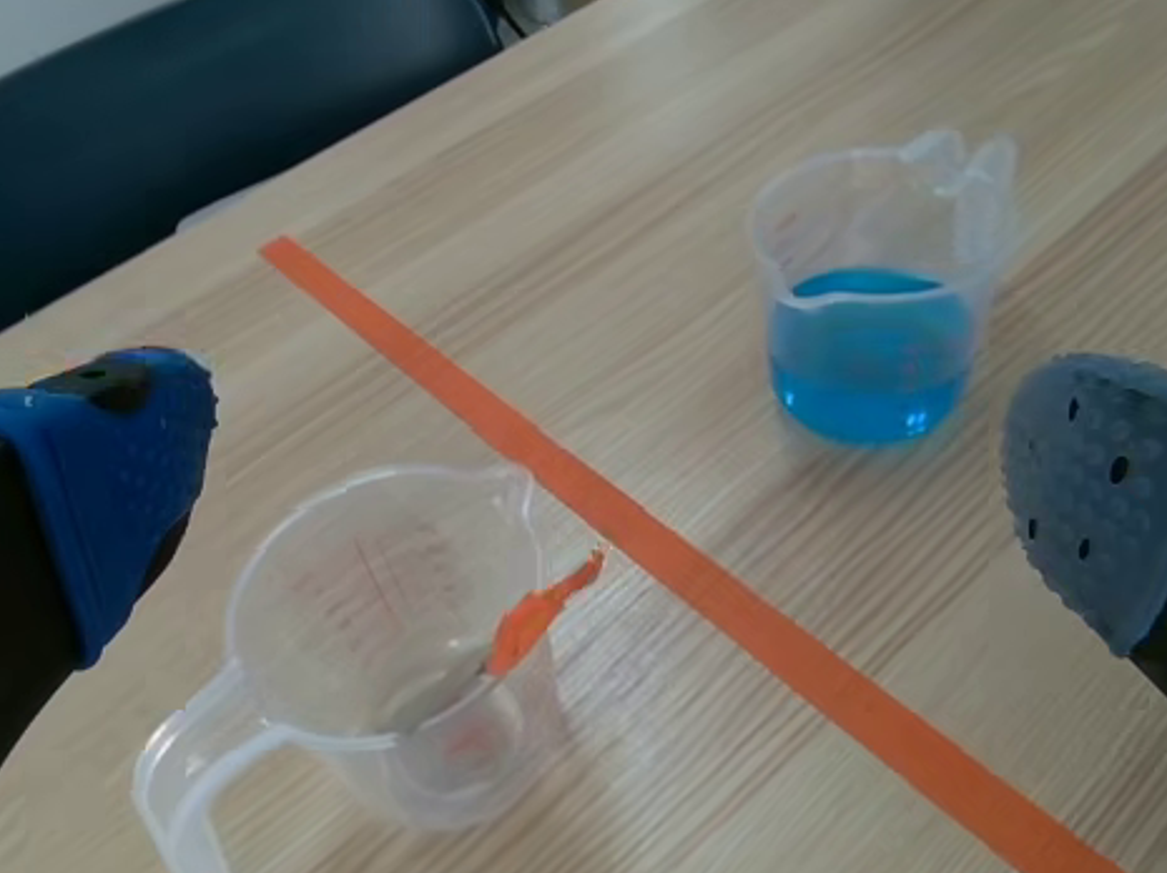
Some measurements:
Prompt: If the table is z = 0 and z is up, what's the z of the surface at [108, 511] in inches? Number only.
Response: 9

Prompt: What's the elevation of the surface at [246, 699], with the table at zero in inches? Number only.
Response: 3

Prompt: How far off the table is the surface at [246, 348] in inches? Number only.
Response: 0

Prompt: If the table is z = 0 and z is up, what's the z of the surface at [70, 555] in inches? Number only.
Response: 10

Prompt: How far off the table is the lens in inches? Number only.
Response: 12

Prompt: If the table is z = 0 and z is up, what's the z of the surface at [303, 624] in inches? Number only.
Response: 2

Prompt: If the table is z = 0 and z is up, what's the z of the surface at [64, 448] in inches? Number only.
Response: 10

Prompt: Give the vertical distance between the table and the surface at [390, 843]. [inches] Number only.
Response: 0

